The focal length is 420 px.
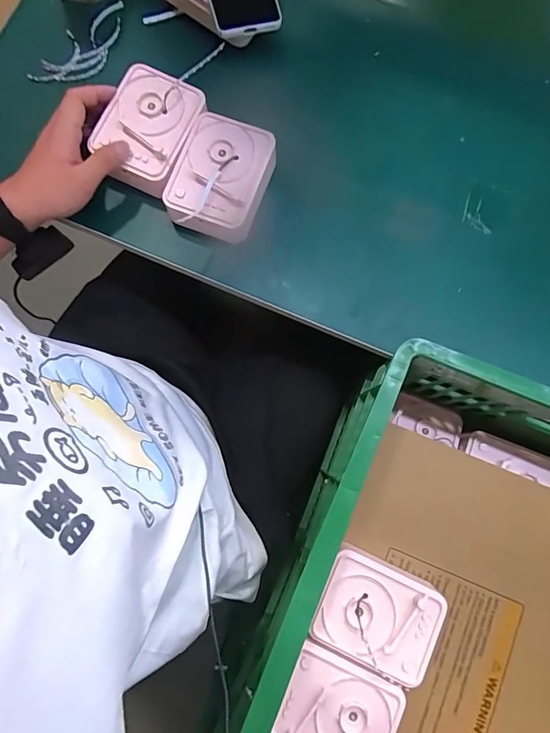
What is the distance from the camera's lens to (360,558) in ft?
1.477

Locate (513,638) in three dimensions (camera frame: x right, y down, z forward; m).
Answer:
(0.266, 0.303, 0.468)

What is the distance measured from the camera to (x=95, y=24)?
0.532 meters

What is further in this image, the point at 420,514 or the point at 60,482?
the point at 420,514

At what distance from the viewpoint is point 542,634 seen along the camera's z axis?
472mm

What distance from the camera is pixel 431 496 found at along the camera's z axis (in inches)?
19.95

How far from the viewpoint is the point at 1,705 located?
0.596 feet

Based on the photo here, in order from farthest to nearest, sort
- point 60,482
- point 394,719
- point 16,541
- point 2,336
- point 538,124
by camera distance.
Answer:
point 538,124
point 394,719
point 2,336
point 60,482
point 16,541

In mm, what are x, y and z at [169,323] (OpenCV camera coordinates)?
(-160, -65, 638)

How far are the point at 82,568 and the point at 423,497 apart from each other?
0.389 metres

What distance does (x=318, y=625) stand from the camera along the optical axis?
0.440 meters

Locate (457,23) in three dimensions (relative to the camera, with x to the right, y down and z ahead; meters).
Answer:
(0.268, -0.505, 0.618)

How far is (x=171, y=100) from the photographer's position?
0.477m

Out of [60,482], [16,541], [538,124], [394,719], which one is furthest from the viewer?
[538,124]

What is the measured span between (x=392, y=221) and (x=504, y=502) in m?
0.368

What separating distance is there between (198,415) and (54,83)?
0.455 m

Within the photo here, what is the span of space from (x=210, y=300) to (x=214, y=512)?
11.78 inches

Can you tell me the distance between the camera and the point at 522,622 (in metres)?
0.474

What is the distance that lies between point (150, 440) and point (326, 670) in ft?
0.976

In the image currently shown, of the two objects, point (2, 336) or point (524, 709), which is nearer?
point (2, 336)

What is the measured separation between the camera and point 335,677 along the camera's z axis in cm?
42.8

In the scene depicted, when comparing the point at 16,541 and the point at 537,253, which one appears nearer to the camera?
the point at 16,541

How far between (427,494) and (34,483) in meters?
0.423
